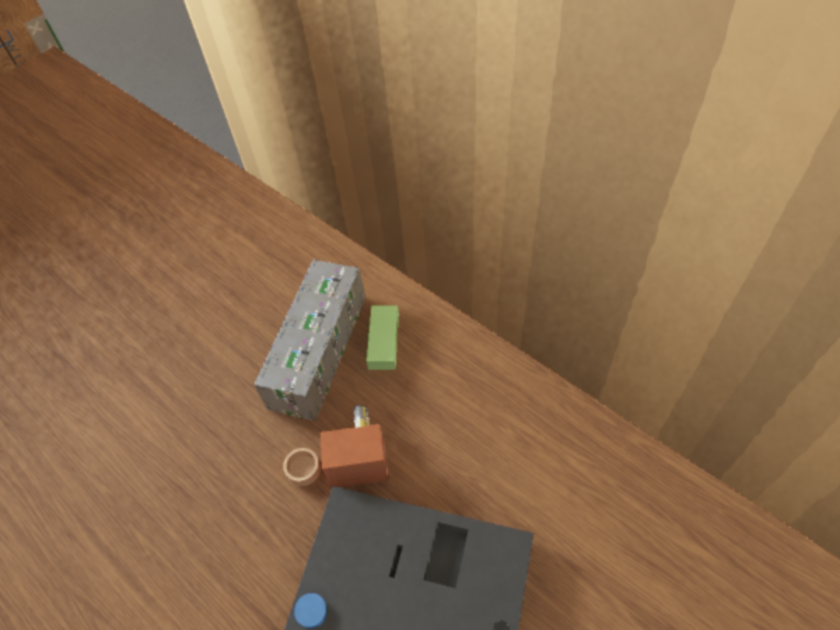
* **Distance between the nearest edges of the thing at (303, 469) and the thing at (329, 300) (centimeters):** 4
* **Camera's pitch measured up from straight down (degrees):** 36
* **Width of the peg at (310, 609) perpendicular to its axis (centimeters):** 3
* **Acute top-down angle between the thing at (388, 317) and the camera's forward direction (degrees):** 6
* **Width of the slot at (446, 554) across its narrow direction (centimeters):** 3
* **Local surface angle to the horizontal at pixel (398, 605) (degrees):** 0
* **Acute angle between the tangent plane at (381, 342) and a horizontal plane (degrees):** 0
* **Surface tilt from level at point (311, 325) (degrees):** 0
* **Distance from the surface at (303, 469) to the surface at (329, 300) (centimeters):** 19
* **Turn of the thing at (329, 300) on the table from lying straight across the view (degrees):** 74
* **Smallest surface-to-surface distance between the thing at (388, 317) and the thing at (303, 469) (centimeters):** 12
